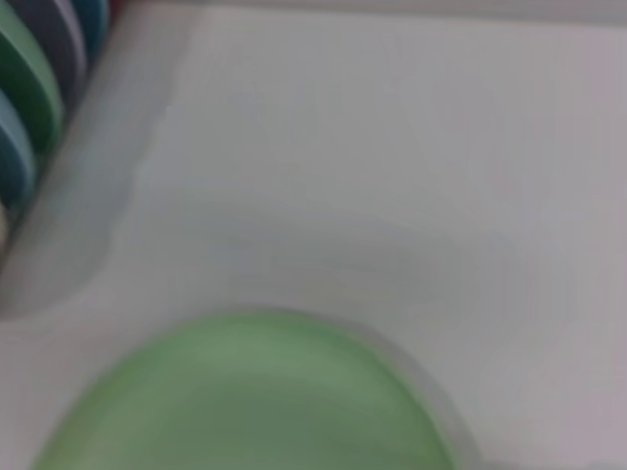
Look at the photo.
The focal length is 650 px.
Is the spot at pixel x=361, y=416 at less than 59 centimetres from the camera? yes
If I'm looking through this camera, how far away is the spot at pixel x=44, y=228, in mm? approximately 387 millimetres
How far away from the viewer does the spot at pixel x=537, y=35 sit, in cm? approximately 36.1 centimetres
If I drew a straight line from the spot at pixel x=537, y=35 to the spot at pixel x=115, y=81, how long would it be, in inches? approximately 10.3 inches
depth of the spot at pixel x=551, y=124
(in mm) approximately 331 millimetres
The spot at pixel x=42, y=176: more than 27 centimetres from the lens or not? yes
